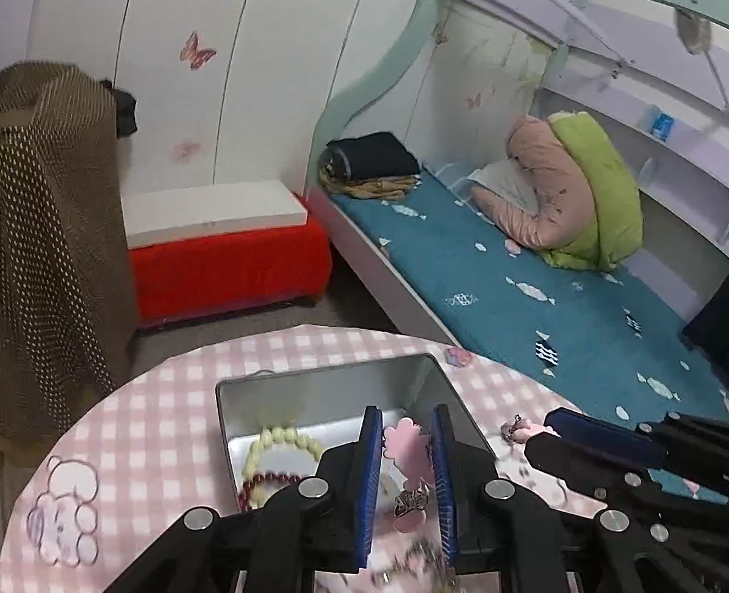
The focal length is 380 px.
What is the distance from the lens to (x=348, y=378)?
0.795 ft

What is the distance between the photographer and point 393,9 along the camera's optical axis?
115.4 centimetres

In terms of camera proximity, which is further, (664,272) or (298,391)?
(664,272)

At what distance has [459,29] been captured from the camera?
1.307 m

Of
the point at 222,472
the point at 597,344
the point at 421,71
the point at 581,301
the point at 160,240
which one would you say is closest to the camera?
the point at 222,472

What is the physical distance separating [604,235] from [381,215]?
32.80 inches

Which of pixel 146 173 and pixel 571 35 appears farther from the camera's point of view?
pixel 571 35

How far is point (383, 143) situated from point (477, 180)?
0.426 meters

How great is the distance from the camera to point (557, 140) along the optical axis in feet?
4.096

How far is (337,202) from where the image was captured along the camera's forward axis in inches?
51.94

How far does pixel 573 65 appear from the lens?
1525 mm

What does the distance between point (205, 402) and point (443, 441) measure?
0.737 feet

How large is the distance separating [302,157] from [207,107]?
0.455 m

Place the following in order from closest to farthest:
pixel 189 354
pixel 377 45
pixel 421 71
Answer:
pixel 189 354 → pixel 377 45 → pixel 421 71

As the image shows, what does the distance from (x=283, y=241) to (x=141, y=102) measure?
0.727 m

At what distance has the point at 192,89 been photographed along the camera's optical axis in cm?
106.0

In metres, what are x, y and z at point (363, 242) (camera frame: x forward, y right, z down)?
(1.183, -0.003, -0.169)

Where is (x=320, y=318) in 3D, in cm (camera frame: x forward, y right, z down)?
(144.4, -16.9, 8.3)

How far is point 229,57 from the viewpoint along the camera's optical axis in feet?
3.447

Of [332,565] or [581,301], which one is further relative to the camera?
[581,301]

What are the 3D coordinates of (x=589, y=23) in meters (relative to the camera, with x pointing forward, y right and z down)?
(1.033, 0.858, -1.148)

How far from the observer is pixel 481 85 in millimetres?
1550

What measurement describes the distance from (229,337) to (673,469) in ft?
4.239
